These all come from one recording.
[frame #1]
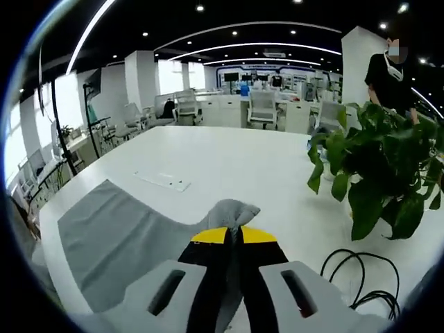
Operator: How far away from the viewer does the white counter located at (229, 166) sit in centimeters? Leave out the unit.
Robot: 52.3
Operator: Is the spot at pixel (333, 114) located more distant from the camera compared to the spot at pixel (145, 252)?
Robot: yes
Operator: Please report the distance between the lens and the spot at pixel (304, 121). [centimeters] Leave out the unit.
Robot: 216.4
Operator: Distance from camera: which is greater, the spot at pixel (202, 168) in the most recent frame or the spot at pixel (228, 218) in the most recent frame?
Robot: spot at pixel (202, 168) in the most recent frame
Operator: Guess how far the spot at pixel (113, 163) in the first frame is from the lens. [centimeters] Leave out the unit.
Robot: 59.3
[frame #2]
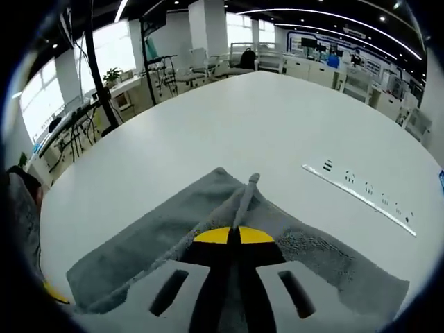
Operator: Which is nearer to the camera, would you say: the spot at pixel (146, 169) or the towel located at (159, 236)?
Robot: towel located at (159, 236)
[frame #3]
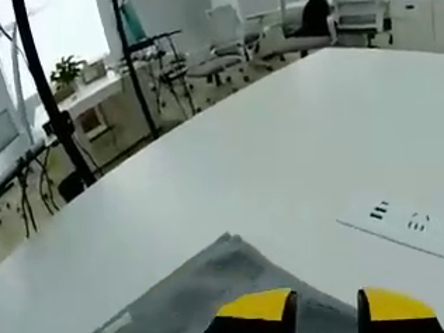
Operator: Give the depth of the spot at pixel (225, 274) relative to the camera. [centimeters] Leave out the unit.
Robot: 27.8
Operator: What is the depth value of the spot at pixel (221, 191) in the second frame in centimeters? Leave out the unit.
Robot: 16.7
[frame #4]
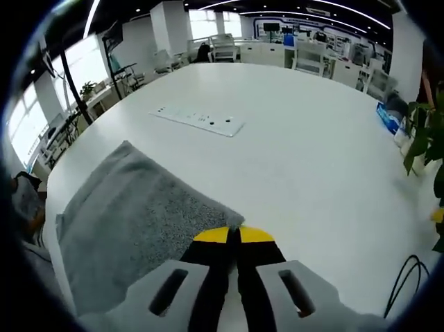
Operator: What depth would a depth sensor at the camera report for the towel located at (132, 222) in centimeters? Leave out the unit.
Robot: 15.5
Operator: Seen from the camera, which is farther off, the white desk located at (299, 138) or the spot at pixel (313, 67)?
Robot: spot at pixel (313, 67)
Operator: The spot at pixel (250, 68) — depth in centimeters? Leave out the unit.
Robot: 60.3
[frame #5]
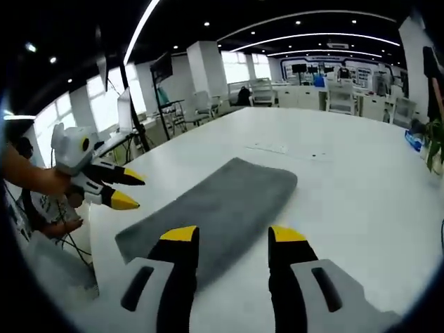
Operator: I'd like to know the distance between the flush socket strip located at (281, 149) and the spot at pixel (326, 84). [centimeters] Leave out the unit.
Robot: 254.3
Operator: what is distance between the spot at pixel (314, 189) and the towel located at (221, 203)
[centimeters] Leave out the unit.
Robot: 18.9
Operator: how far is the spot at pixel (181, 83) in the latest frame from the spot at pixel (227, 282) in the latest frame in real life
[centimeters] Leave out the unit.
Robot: 522.5
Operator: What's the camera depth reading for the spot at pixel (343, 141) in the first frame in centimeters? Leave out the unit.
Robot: 24.4
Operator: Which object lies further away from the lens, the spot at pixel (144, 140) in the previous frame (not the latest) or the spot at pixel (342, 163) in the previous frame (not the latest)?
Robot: spot at pixel (144, 140) in the previous frame (not the latest)
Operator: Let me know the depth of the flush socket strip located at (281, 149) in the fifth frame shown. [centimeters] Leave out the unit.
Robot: 42.9
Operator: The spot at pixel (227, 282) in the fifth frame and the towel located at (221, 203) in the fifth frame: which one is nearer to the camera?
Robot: spot at pixel (227, 282) in the fifth frame
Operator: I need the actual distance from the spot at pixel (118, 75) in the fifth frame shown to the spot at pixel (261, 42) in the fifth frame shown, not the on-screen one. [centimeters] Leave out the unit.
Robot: 500.2
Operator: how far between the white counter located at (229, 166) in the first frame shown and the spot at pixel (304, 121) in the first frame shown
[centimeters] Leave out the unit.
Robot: 217.8
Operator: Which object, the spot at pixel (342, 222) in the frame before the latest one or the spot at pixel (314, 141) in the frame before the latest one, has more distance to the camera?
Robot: spot at pixel (314, 141) in the frame before the latest one
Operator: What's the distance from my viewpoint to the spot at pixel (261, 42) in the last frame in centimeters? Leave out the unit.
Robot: 391.7
